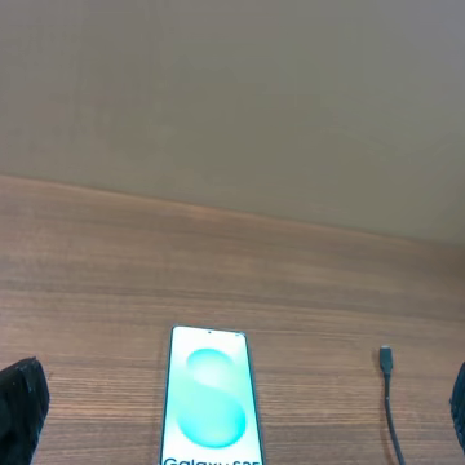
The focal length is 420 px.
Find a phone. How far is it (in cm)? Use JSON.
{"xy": [211, 432], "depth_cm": 28.8}
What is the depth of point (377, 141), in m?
0.645
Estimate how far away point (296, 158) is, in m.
0.632
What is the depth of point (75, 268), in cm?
42.2
